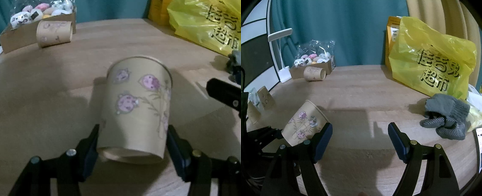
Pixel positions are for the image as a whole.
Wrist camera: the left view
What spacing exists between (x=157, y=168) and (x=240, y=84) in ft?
0.51

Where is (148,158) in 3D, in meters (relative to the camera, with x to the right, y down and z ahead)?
(0.021, 0.047, 0.092)

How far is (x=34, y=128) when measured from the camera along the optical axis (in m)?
0.14

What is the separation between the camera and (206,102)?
169 mm

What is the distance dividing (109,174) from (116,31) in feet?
1.13

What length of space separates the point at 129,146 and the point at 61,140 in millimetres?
92

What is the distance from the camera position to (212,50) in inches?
11.41

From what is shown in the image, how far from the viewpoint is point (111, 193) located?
0.322ft

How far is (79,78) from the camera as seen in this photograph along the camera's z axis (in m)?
0.20

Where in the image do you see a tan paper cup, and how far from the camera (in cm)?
(138, 106), 9.2 cm

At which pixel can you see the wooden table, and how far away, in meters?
(49, 96), 0.173 meters

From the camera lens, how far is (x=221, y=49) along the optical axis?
10.55 inches

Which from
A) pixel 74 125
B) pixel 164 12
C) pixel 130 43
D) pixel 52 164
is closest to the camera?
pixel 52 164

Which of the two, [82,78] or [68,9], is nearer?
[82,78]

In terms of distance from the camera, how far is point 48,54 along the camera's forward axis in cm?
25.2

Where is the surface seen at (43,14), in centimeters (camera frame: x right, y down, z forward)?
(-22.5, -22.8, 26.4)

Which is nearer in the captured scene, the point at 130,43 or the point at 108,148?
the point at 108,148

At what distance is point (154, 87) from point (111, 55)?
165mm

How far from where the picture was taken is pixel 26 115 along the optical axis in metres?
0.15
